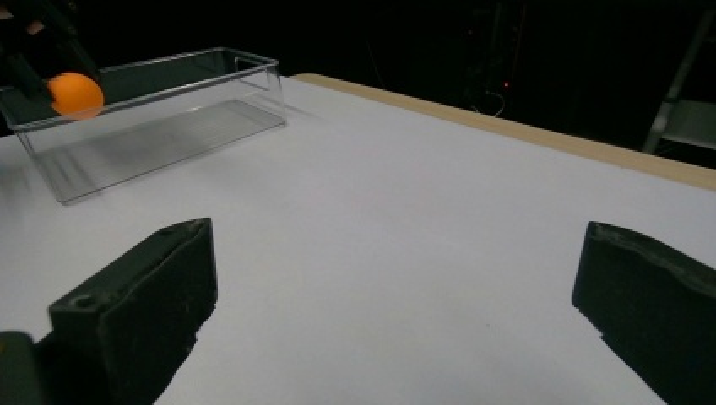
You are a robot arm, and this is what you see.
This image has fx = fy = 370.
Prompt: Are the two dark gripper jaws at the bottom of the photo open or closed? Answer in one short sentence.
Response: The gripper jaws are open.

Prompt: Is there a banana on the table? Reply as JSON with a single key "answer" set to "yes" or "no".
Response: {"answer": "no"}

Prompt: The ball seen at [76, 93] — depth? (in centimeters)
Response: 31.5 cm

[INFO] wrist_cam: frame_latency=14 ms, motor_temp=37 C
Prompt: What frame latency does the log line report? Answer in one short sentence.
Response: The frame latency is 14 ms.

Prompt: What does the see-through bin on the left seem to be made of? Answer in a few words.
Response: Clear plastic

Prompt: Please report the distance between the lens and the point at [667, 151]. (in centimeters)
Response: 148.6 cm

